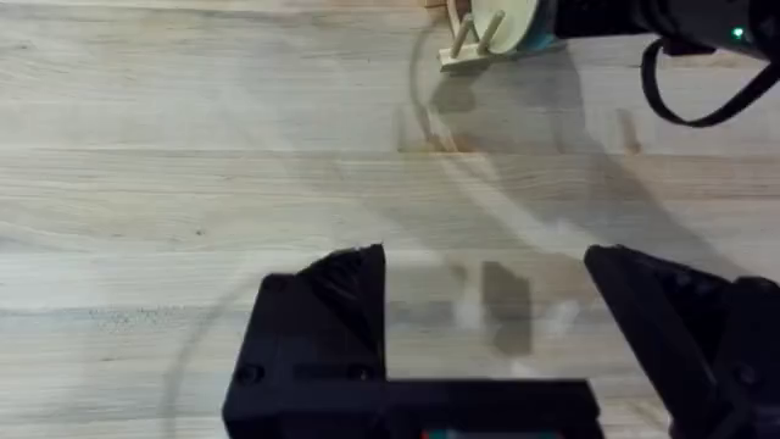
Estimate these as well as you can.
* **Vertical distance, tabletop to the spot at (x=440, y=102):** 0.0 in
